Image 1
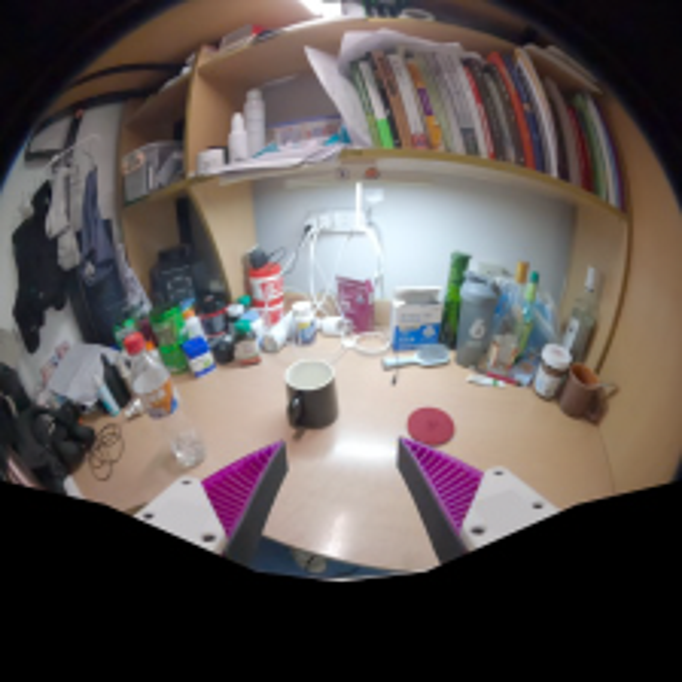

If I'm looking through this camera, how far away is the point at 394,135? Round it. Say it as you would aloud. Fifteen inches
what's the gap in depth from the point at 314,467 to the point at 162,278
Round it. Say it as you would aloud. Ten inches
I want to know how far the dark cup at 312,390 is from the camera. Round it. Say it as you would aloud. Seventeen inches
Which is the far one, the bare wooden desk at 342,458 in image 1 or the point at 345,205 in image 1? The point at 345,205 in image 1
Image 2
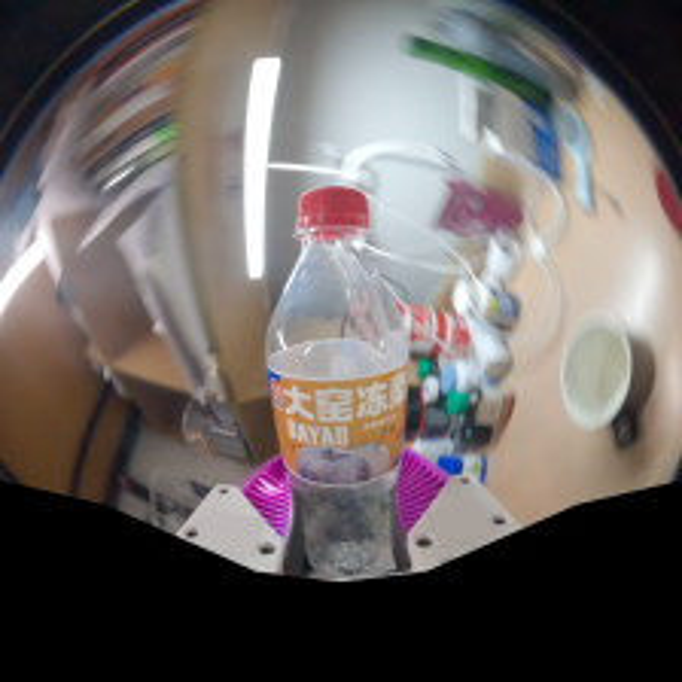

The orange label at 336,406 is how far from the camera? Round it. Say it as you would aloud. Three inches
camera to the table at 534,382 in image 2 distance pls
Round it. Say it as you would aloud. Twelve inches
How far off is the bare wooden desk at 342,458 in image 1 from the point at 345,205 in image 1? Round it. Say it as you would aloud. Twenty-eight inches
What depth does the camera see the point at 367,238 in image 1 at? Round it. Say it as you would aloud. Thirty-two inches
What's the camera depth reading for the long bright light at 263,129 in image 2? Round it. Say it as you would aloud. Nine inches
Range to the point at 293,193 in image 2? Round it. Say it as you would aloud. Twenty-one inches
